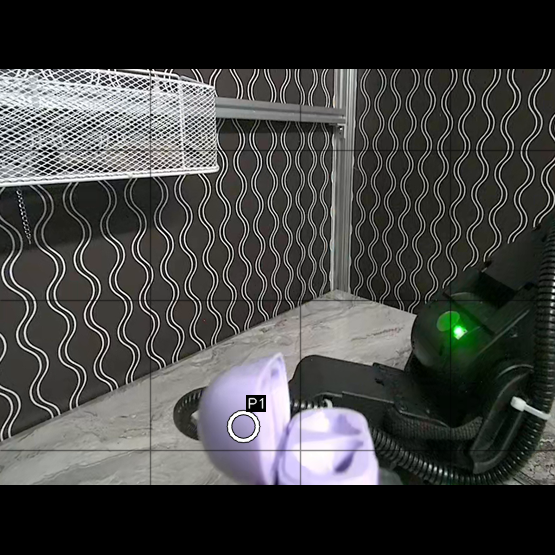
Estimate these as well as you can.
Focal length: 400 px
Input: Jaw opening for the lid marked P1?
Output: Around 20 mm
